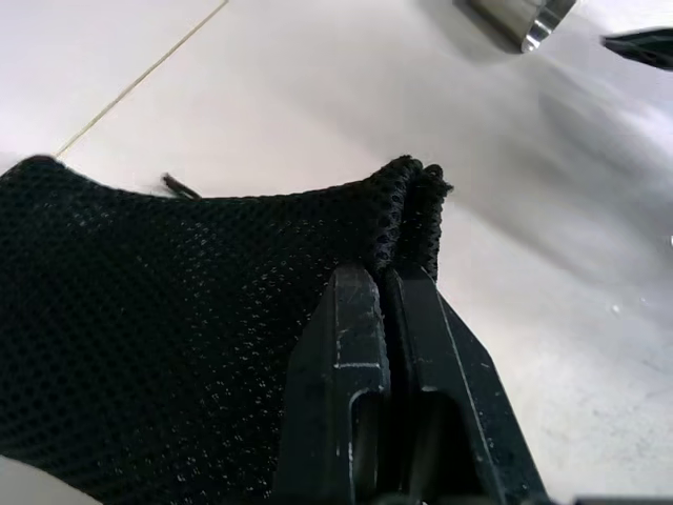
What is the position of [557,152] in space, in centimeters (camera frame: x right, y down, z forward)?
(12.8, -6.0, 23.8)

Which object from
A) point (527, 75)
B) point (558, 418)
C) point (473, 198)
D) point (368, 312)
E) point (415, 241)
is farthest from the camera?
point (527, 75)

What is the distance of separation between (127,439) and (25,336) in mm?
50

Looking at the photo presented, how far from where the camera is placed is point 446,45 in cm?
26.4

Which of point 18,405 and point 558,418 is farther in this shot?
point 558,418

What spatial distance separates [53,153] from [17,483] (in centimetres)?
12.7

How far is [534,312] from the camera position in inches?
7.32

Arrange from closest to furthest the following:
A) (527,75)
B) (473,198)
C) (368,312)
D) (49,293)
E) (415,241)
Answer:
(368,312) → (415,241) → (49,293) → (473,198) → (527,75)

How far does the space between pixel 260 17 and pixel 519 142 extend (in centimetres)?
16.8

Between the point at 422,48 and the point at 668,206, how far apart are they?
17.2 centimetres

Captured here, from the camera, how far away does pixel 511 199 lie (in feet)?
0.701

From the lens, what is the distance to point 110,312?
125 millimetres

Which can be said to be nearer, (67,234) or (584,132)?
(67,234)

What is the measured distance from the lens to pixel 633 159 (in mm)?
248

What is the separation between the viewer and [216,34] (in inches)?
8.97

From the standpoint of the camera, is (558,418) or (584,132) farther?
(584,132)

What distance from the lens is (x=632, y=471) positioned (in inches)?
6.39

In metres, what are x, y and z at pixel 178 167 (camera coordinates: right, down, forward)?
(-0.071, -0.039, 0.184)

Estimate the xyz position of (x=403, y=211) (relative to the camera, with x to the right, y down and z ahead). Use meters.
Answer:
(0.017, -0.011, 0.107)

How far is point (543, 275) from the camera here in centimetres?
19.6

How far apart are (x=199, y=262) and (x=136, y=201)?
1.62 inches

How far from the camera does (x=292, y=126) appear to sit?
20.8 centimetres

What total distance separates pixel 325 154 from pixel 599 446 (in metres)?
0.174
